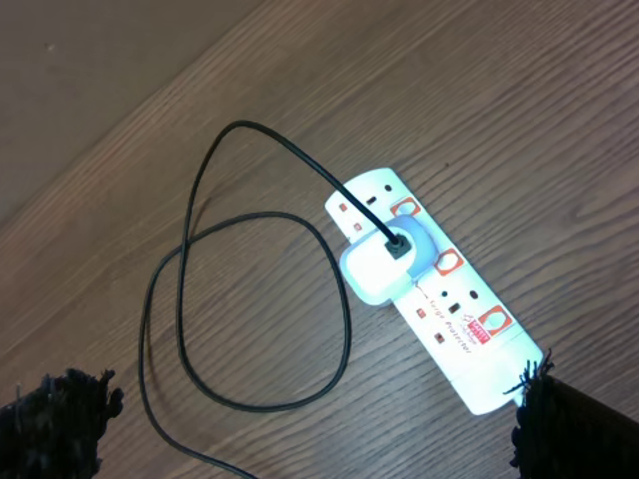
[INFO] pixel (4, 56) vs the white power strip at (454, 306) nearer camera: The white power strip at (454, 306).
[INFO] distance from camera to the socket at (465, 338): 31 centimeters.
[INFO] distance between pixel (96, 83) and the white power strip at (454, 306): 43 centimeters.
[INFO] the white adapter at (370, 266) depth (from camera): 32 centimeters.
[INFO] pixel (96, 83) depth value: 46 centimeters.
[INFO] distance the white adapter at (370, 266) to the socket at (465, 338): 9 centimeters.
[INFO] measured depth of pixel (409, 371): 35 centimeters.
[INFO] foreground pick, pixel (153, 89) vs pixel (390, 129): Pixel (390, 129).
